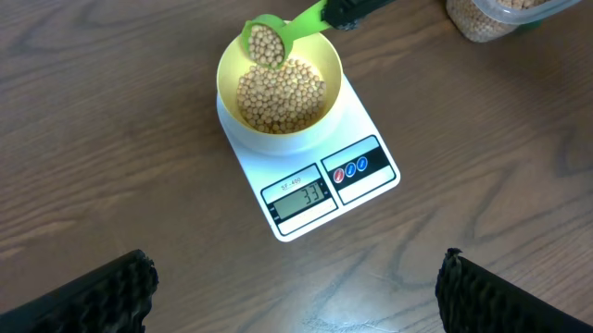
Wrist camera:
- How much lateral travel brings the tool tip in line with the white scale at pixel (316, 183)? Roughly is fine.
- right 2 centimetres
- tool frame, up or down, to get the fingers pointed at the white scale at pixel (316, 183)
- down
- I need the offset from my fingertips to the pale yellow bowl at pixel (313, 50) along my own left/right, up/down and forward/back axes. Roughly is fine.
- right 2 centimetres, then up 4 centimetres, then forward 26 centimetres
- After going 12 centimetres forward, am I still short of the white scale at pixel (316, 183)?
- yes
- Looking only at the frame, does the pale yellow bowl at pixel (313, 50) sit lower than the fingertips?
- no
